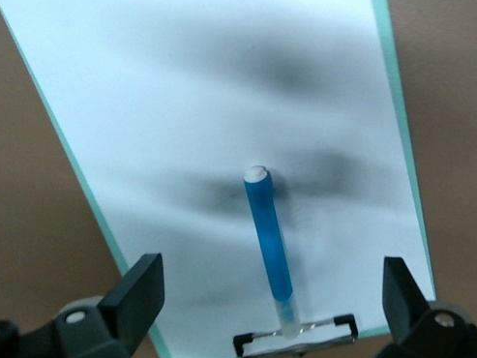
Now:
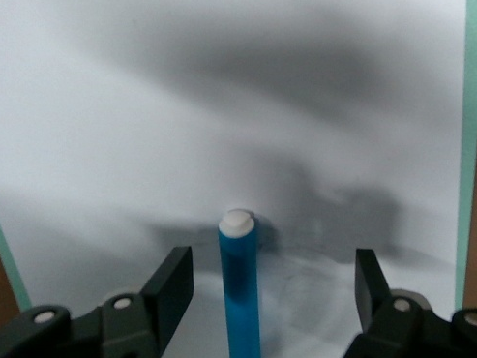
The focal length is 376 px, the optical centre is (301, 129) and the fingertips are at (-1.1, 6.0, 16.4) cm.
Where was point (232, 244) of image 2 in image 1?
[254, 187]
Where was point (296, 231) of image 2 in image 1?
[296, 178]
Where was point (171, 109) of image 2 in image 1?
[199, 101]
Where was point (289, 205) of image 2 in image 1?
[288, 161]
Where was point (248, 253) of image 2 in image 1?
[266, 194]
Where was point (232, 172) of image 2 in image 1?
[246, 140]
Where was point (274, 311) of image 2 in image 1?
[292, 234]
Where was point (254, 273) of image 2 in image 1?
[273, 208]
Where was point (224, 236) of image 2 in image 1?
[248, 182]
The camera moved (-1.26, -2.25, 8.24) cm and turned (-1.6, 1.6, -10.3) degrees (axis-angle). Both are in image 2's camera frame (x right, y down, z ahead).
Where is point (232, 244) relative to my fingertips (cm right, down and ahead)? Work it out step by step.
In image 1: (254, 187)
Lens distortion: small
Corrected for the turn = (254, 187) rotated by (1.6, -1.6, 10.3) degrees = (235, 166)
Parallax in y = 166 - 244 = -78 px
Pixels from centre = 166 - 129 = 37 px
Depth = (focal length * move down - pixels from centre * move ahead) / parallax = (376 * (-2.25) - 37 * 8.24) / (-78) = (-846 - 304.88) / (-78) = -1150.88 / (-78) = 14.8 cm
Right of the camera = (x - centre x) * depth / focal length = (232 - 301) * 14.8 / 376 = -2.7 cm
Down from the camera = (y - centre y) * depth / focal length = (244 - 129) * 14.8 / 376 = 4.5 cm
From the fingertips = (right, down, depth) - fingertips = (-2.7, 4.5, 14.8) - (-1.1, 6.0, 16.4) = (-1.6, -1.5, -1.6) cm
Between the fingers? maybe
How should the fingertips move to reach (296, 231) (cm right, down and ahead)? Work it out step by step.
In image 1: (296, 178)
Lens distortion: small
Corrected for the turn = (296, 178) rotated by (1.6, -1.6, 10.3) degrees = (278, 165)
Parallax in y = 165 - 231 = -66 px
Pixels from centre = 165 - 129 = 36 px
Depth = (focal length * move down - pixels from centre * move ahead) / parallax = (376 * (-2.25) - 36 * 8.24) / (-66) = (-846 - 296.64) / (-66) = -1142.64 / (-66) = 17.3 cm
Right of the camera = (x - centre x) * depth / focal length = (296 - 301) * 17.3 / 376 = -0.2 cm
Down from the camera = (y - centre y) * depth / focal length = (231 - 129) * 17.3 / 376 = 4.7 cm
From the fingertips = (right, down, depth) - fingertips = (-0.2, 4.7, 17.3) - (-1.1, 6.0, 16.4) = (0.9, -1.3, 0.9) cm
Between the fingers? maybe
